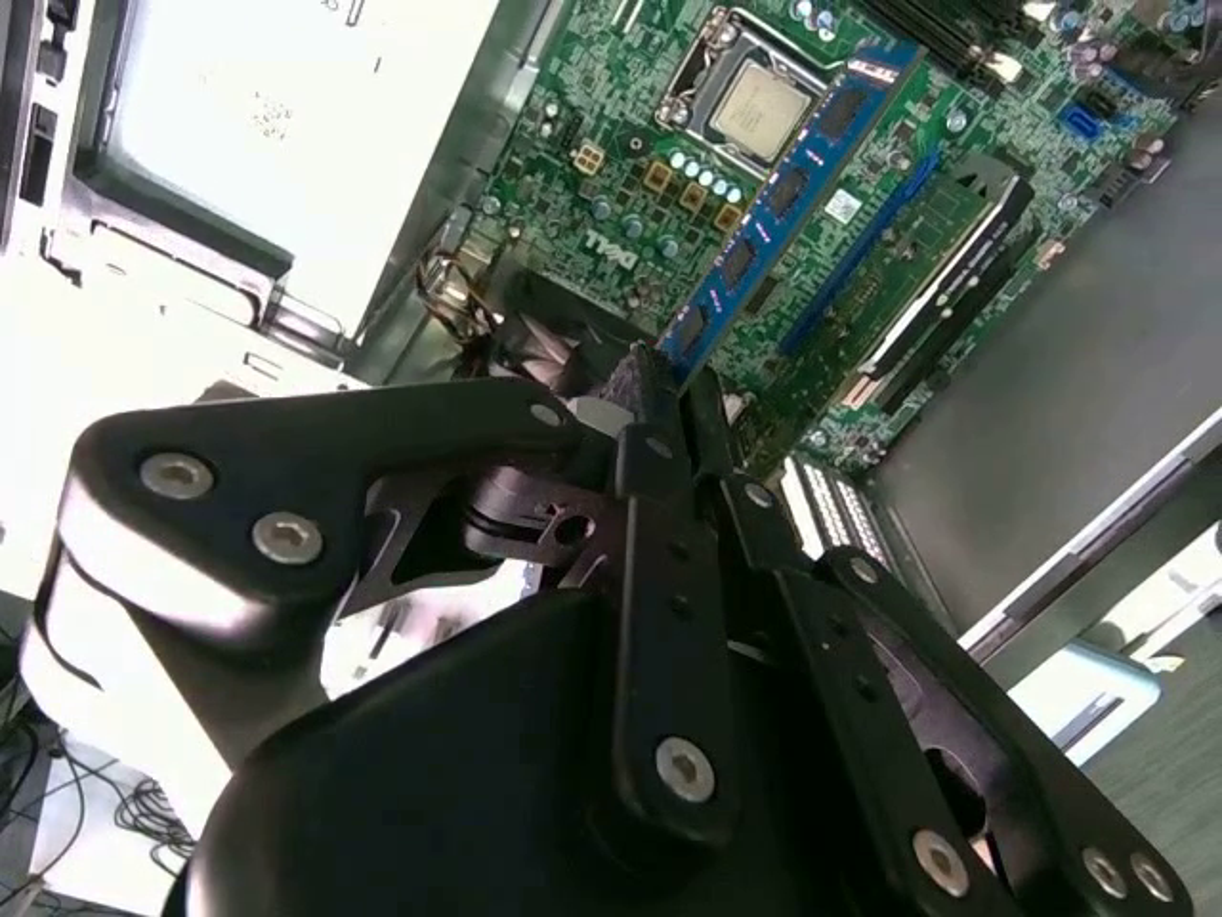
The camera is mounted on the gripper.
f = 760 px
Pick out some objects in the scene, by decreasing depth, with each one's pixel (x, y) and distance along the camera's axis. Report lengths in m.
- black cable: [147, 810], 1.768 m
- green expansion card: [648, 130], 0.325 m

